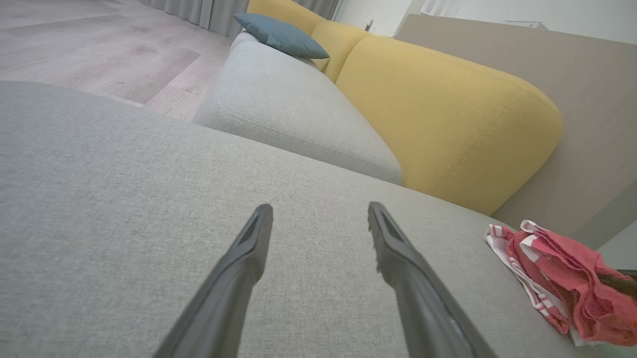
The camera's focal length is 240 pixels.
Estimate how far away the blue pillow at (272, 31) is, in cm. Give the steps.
Real span: about 65.9 cm
Opposite edges: (235, 14), (329, 57)
Span in the image = sqrt((329 - 235)^2 + (57 - 14)^2) = 103 px
Depth = focal length * real span / span in the image = 240 * 65.9 / 103 = 153.6 cm
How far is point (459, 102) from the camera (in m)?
0.650
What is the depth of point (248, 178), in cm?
26.9
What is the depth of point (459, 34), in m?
1.128
